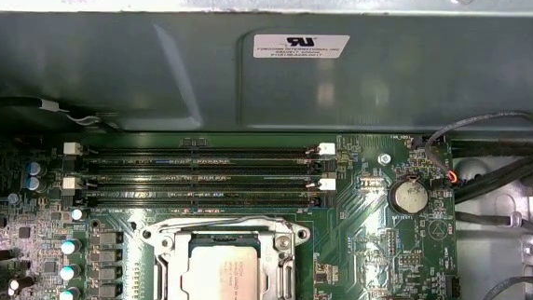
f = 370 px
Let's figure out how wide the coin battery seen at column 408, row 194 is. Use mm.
roughly 23 mm

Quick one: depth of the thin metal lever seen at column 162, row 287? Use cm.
roughly 21.6 cm

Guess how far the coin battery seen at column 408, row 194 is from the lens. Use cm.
roughly 22.3 cm

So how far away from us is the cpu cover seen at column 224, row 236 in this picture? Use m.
roughly 0.222 m

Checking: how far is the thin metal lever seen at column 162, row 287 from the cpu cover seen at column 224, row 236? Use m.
roughly 0.047 m

